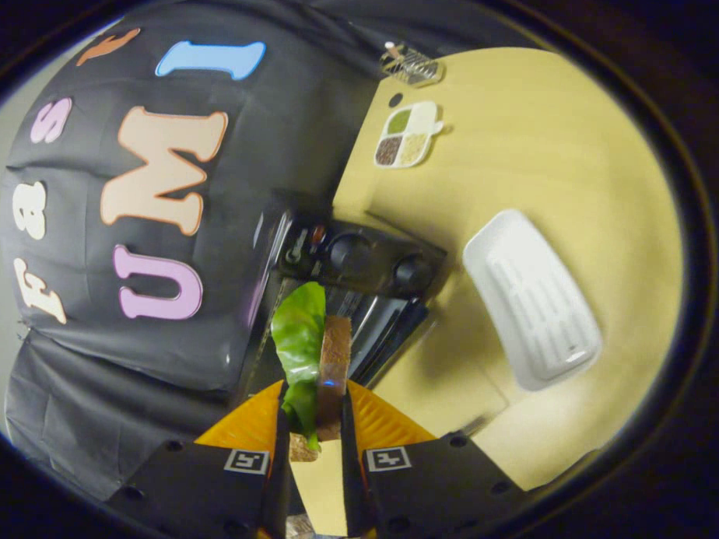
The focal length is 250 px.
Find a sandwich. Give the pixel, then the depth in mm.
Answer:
(322, 357), 114 mm

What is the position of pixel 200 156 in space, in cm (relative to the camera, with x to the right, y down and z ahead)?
(-37.4, -33.1, 48.0)

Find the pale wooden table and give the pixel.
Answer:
[551,146]

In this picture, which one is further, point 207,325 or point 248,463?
point 207,325

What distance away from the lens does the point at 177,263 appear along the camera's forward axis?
0.582m

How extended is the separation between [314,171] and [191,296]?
560mm

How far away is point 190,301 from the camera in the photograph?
0.654 meters

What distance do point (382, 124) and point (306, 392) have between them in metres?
0.624

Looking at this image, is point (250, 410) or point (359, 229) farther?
point (359, 229)

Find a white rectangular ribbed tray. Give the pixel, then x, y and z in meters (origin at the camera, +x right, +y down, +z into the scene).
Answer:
(533,295), at (0.159, 0.024, 0.190)

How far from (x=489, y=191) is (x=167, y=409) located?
1.281m

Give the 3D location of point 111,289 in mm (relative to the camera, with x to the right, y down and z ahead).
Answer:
(-775, 62, 519)

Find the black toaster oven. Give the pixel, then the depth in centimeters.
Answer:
[357,264], 20.4 centimeters

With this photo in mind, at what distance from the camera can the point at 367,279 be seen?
225 mm

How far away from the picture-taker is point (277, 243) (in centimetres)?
18.6

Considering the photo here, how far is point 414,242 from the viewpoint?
0.232m

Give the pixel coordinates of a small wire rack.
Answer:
(410, 65)

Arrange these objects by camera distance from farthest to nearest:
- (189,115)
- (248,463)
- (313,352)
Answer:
(189,115) > (313,352) > (248,463)

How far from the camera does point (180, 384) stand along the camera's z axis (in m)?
0.773

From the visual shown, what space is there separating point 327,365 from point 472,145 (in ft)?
1.181

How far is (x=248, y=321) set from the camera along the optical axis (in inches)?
9.08

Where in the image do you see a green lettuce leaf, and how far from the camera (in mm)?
[299,334], 126 mm

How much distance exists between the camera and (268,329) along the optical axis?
0.222m
